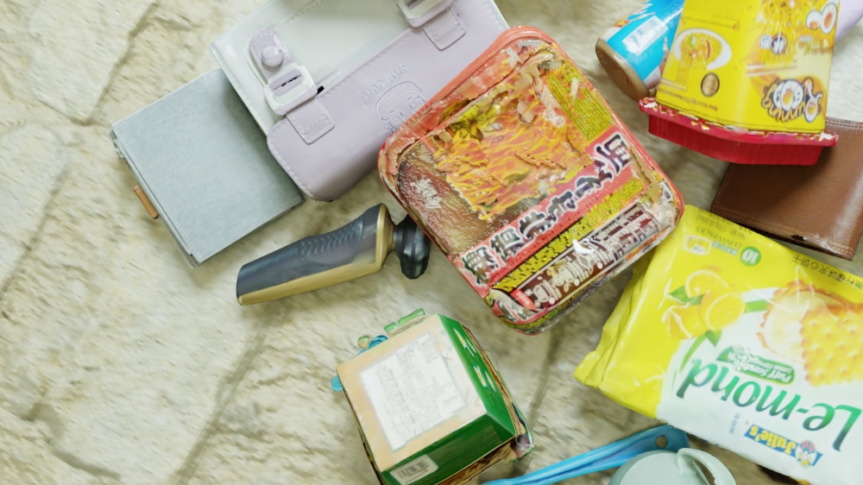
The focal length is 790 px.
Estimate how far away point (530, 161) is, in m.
0.550
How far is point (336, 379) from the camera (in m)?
0.619
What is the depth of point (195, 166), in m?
0.611
